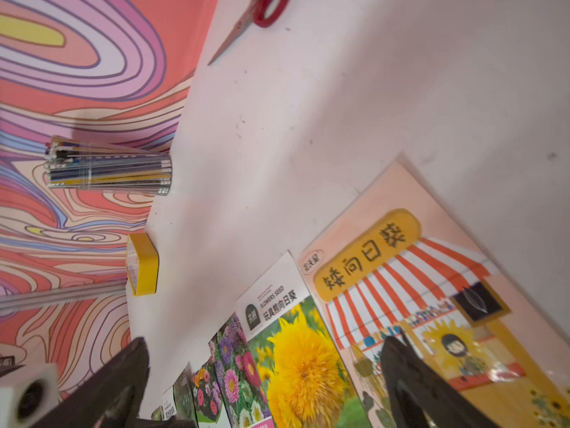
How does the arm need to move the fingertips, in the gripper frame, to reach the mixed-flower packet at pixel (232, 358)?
Estimate: 2 inches left, 8 inches down and 5 inches forward.
